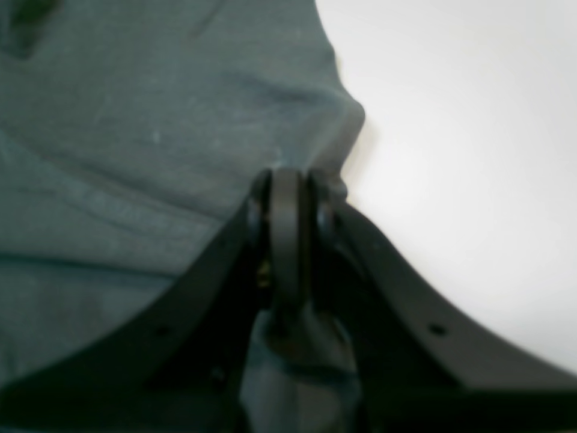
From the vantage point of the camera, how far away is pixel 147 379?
4.7 centimetres

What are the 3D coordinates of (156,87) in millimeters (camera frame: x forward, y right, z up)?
(139, -55, 54)

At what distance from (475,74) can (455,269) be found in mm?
98

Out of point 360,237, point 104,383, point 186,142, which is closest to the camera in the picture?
point 104,383

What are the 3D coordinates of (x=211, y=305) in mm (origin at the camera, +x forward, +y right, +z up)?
(63, -15, -17)

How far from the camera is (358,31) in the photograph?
15.6cm

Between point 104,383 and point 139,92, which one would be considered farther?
point 139,92

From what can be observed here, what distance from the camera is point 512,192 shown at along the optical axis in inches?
5.88

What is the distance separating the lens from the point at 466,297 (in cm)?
13.6

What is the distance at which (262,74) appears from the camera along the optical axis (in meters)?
0.137

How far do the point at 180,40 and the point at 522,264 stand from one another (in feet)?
0.585

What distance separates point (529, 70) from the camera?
0.165 m

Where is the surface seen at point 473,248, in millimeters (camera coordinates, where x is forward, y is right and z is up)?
(141, 80, -14)

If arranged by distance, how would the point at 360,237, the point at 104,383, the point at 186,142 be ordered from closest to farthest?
the point at 104,383, the point at 360,237, the point at 186,142

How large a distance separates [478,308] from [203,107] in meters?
0.141

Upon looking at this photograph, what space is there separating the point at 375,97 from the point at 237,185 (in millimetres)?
76

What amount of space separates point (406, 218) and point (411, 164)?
0.025 meters

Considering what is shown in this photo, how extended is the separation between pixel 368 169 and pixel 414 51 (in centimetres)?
6.8

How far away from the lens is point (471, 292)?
5.37 inches

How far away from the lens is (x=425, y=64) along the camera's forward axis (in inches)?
6.20

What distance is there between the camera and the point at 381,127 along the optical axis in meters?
0.147

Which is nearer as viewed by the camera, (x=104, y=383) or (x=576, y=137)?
(x=104, y=383)
